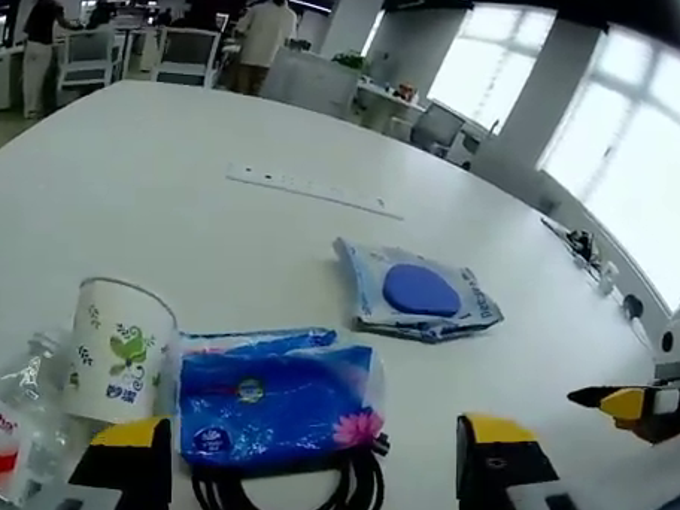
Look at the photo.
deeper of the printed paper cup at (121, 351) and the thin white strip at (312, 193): thin white strip
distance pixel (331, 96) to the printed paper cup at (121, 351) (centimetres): 161.7
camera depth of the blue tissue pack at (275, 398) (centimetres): 18.3
